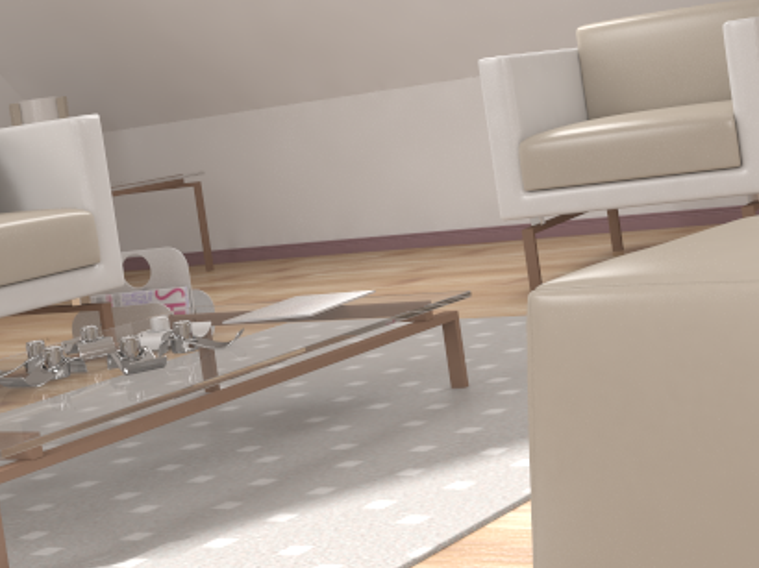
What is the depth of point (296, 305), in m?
3.212
